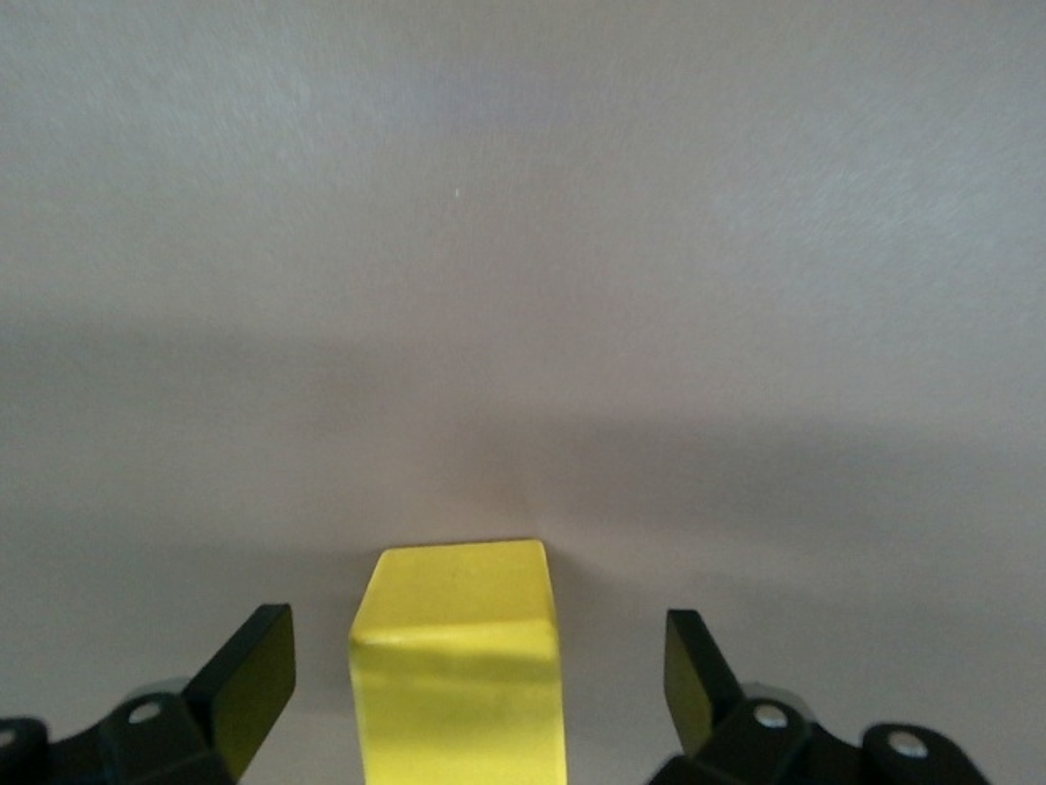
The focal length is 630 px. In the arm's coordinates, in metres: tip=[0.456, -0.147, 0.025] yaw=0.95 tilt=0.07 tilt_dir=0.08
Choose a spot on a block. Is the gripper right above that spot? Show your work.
Block: pixel (460, 661)
Where the gripper would land: (485, 625)
Gap right in the picture ≈ -0.006 m
Gap up in the picture ≈ 0.000 m
Picture right, in the arm's axes = (cos(yaw), sin(yaw)) = (cos(0.95), sin(0.95)) = (0.582, 0.813)
Picture up, in the arm's axes = (-sin(yaw), cos(yaw)) = (-0.813, 0.582)
Move = gap right × picture right + gap up × picture up = -0.006 × (0.582, 0.813) + 0.000 × (-0.813, 0.582) = (-0.003, -0.005) m
Goal = tip + move = (0.456, -0.147) + (-0.003, -0.005) = (0.453, -0.152) m
Distance to move = √((-0.003)² + (-0.005)²) = 0.006 m
Lined up (within 0.02 m)? 0.006 < 0.02, so yes
